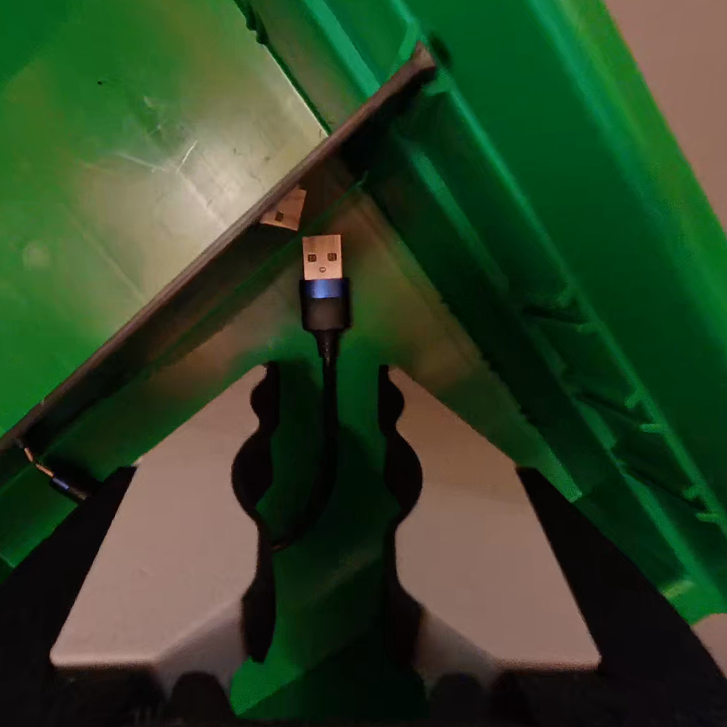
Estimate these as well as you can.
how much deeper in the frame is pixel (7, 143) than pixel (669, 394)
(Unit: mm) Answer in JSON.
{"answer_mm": 61}
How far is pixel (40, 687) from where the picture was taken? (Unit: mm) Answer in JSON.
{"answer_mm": 53}
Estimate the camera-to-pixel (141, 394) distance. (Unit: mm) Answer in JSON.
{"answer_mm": 163}
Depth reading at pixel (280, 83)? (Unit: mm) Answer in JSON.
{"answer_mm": 150}
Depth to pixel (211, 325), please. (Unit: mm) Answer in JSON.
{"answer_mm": 161}
